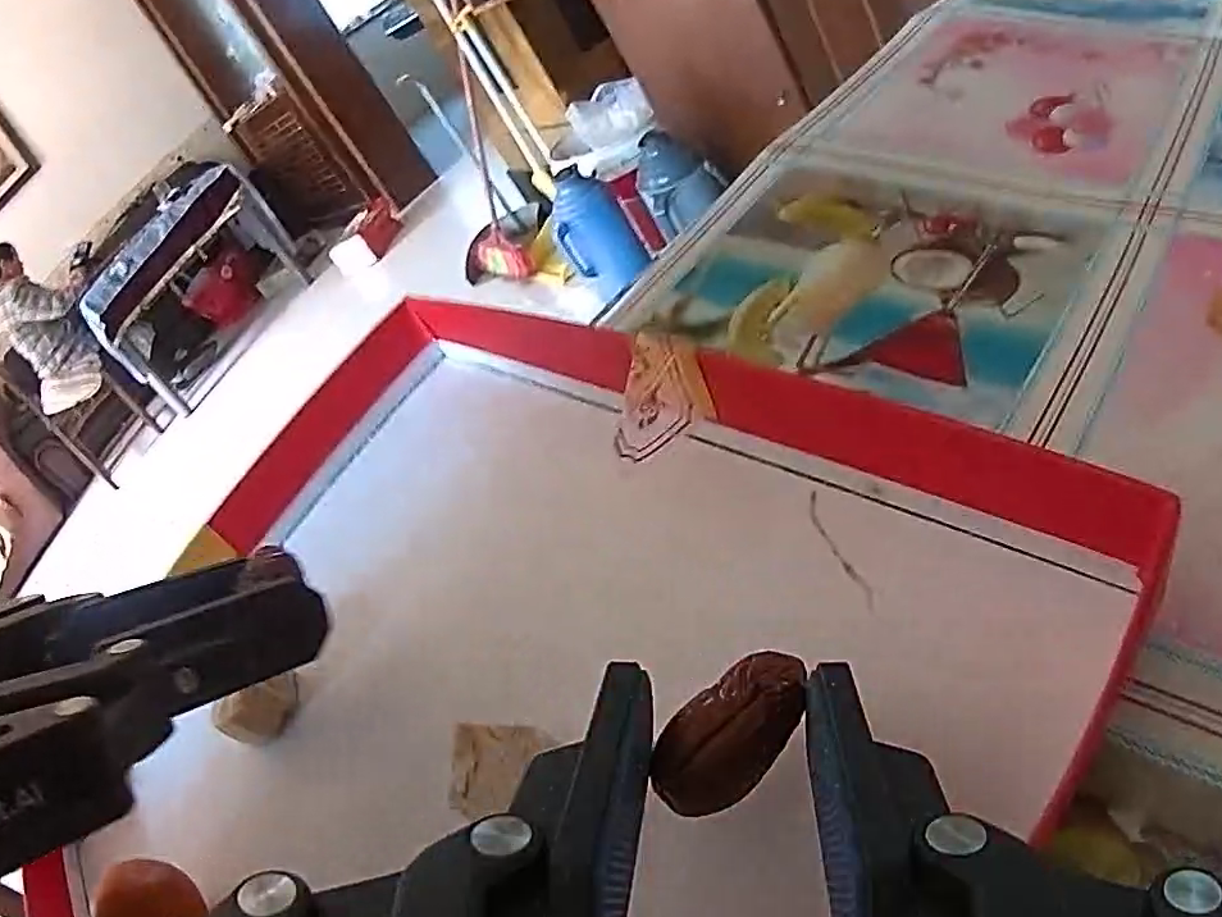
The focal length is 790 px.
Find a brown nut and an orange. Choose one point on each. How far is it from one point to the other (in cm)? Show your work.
Brown nut: pixel (725, 738), depth ≈ 11.3 cm
Orange: pixel (149, 906), depth ≈ 12.7 cm
Difference in the image plane ≈ 14.9 cm
Depth difference = 12.7 − 11.3 = 1.4 cm
Total distance = √(difference in the image plane² + depth difference²) = √(14.9² + 1.4²) = 15.0 cm
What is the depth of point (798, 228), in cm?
24.6
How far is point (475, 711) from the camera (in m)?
0.16
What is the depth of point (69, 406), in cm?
248.2
